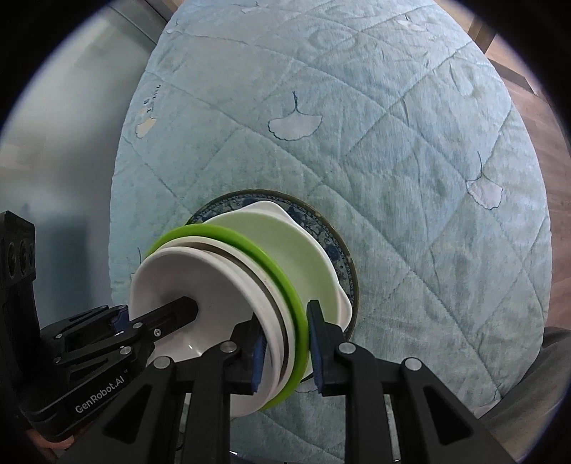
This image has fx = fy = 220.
| distance camera to point 342,205 | 17 cm. |
| camera range gap point 258,276 over point 251,374 | 3 cm. |
| point 399,321 observed depth | 16 cm. |
| camera depth of point 284,71 | 18 cm. |
| point 340,258 range from camera | 16 cm. |
